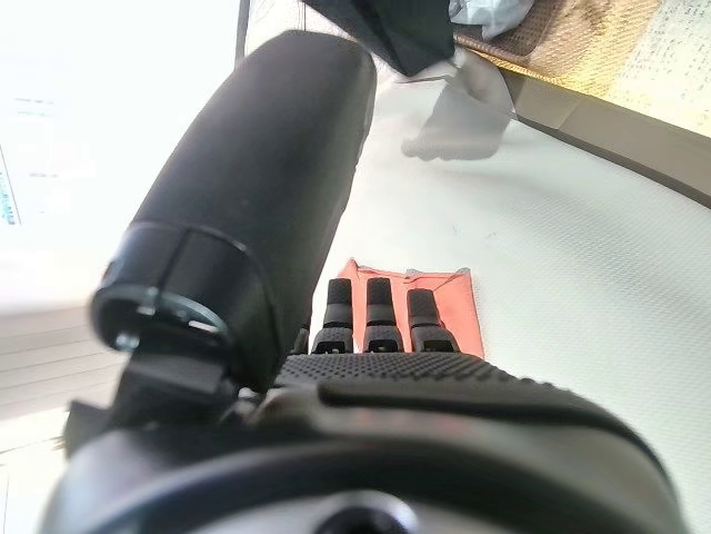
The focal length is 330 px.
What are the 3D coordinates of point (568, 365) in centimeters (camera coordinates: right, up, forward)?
(22.8, -9.7, 32.3)

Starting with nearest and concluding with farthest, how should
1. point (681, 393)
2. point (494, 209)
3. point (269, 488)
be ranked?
point (269, 488) < point (681, 393) < point (494, 209)

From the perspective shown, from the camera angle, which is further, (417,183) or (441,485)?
(417,183)

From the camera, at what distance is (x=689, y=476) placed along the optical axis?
252 mm

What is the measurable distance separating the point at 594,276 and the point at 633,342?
71 mm

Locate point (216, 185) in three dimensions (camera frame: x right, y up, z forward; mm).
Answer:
(-16, 11, 49)

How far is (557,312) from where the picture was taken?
34.4cm

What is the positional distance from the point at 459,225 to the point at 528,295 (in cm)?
12.2

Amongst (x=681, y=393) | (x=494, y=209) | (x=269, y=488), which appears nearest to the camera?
(x=269, y=488)

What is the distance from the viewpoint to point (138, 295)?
0.043 m

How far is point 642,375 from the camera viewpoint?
29.0 cm

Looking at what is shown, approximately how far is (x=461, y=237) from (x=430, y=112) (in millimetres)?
240

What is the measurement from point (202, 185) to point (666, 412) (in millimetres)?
393

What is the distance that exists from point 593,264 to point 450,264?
14.2cm

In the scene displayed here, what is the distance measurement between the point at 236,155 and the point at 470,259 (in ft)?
1.333

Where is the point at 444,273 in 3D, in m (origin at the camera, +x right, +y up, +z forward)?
(0.145, -0.012, 0.421)

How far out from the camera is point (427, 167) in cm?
50.7

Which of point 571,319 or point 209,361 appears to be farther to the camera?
point 571,319

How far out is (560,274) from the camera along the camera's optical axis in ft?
1.177

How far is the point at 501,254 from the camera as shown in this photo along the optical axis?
397 millimetres

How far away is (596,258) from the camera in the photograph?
354mm

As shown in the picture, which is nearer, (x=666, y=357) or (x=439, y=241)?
(x=666, y=357)

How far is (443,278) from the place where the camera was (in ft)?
1.369
